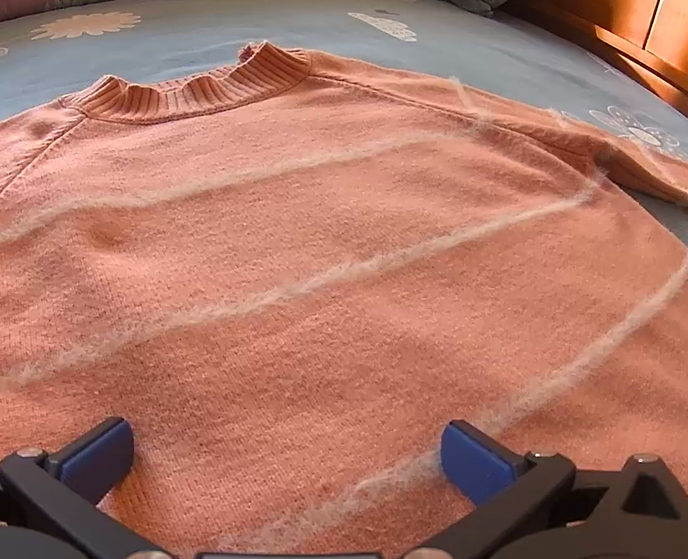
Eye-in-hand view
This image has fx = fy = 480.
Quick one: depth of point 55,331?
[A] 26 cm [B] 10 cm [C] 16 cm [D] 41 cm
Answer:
C
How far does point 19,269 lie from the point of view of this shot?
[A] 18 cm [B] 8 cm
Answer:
A
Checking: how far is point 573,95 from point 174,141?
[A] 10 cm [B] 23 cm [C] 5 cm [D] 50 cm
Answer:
D
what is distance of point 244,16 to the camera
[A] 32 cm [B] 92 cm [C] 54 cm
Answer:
C
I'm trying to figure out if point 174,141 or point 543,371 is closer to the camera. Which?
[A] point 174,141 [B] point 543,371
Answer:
B
